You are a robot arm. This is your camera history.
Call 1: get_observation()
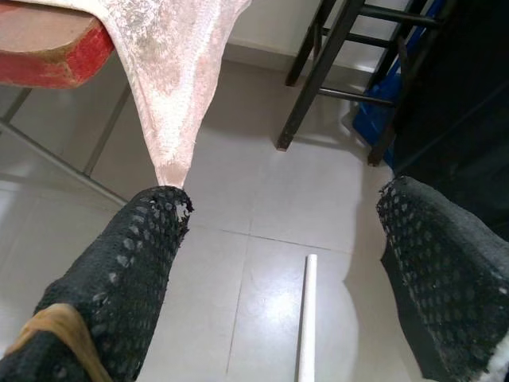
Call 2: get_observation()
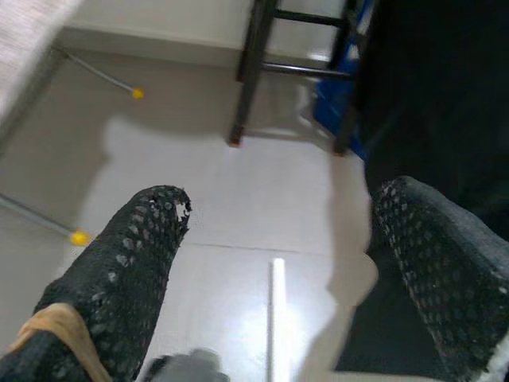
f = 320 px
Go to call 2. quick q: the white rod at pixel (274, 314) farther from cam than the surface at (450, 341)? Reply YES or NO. YES
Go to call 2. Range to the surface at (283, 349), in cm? 62.5 centimeters, roughly.
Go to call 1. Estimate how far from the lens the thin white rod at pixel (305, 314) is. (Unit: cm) Around 80.3 centimeters.
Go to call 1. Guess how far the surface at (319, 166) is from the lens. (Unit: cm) I'd say 101.2 centimeters.
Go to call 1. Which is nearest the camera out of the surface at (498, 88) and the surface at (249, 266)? The surface at (498, 88) is closer.
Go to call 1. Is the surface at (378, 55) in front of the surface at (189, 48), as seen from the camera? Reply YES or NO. NO
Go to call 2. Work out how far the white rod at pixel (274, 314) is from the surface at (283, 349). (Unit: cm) About 6.5 centimeters.
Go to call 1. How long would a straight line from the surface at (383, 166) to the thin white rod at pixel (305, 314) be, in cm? roughly 54.1 centimeters
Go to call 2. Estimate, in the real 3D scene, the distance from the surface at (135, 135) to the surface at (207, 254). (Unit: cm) 39.4 centimeters or so.
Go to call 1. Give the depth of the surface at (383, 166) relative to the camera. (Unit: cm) It's 104.6 centimeters away.
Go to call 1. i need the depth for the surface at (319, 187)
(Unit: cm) I'd estimate 97.9 centimeters.
